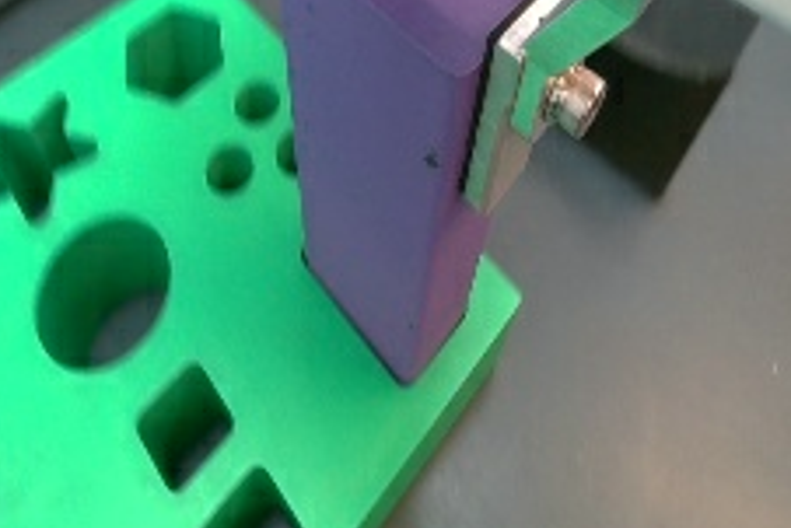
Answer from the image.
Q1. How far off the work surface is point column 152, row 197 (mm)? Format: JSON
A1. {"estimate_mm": 49}

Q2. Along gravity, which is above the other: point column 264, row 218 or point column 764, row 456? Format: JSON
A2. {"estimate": "point column 264, row 218"}

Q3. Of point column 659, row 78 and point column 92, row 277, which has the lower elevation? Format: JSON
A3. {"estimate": "point column 92, row 277"}

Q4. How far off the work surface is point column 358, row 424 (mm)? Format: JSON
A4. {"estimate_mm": 49}

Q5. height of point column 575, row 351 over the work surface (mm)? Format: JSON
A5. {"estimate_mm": 0}

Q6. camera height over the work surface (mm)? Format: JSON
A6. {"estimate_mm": 251}

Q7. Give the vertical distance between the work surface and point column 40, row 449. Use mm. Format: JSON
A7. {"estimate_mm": 50}

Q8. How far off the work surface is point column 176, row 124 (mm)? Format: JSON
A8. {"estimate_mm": 49}

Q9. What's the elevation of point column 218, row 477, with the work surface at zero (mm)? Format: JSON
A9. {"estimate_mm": 49}

